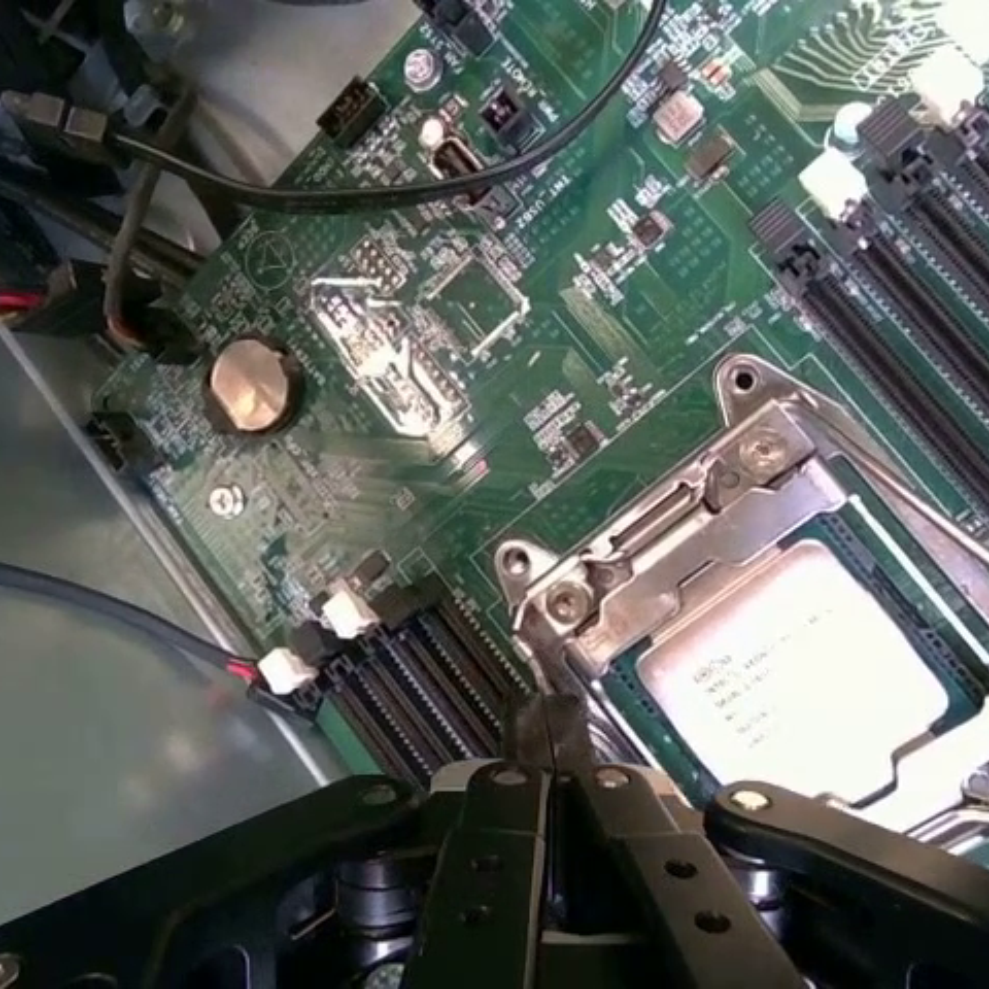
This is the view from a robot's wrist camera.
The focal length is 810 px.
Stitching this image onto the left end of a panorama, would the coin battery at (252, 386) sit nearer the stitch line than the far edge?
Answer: no
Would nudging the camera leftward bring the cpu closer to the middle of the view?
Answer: no
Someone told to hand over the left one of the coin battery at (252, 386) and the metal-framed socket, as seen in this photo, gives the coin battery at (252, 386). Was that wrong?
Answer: no
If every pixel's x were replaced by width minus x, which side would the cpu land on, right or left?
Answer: left
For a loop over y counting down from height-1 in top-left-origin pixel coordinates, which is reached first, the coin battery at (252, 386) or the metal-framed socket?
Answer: the metal-framed socket
